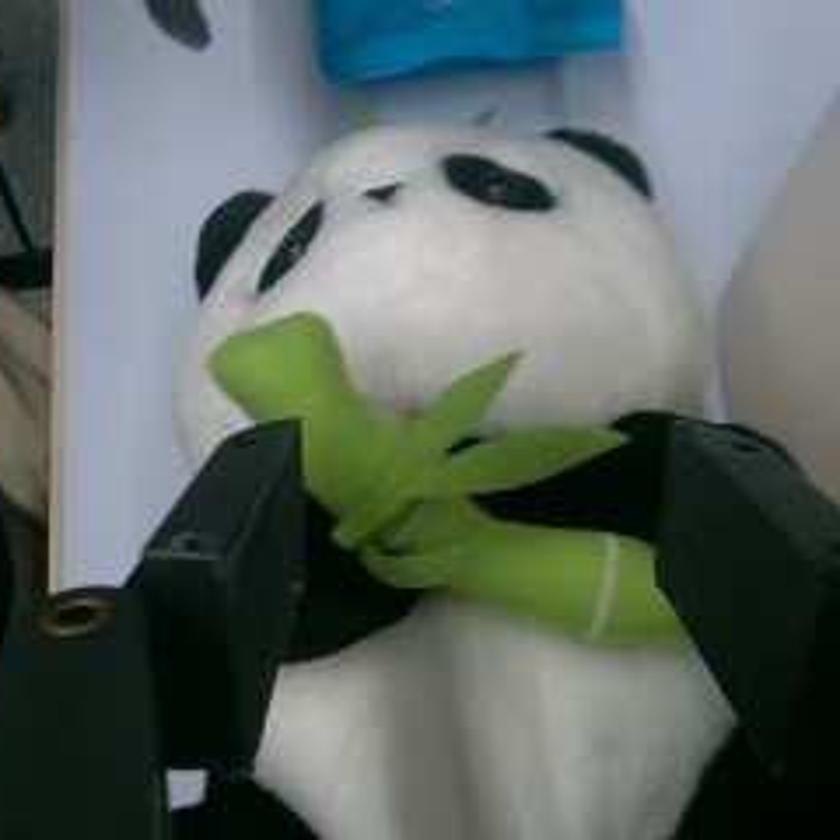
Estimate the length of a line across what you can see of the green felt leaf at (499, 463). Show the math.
True size ≈ 3.5 cm
Edge pixels: (419, 487), (618, 430)
Apparent size = sqrt((618 - 419)^2 + (487 - 430)^2) = 207 px
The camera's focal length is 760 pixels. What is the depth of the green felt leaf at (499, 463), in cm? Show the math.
Distance from the camera = focal length * true size / apparent size = 760 * 3.5 / 207 = 12.9 cm
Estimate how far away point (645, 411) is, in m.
0.166
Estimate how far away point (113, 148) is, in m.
0.311
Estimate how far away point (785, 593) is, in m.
0.073
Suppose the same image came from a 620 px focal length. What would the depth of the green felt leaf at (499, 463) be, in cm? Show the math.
Distance from the camera = focal length * true size / apparent size = 620 * 3.5 / 207 = 10.5 cm
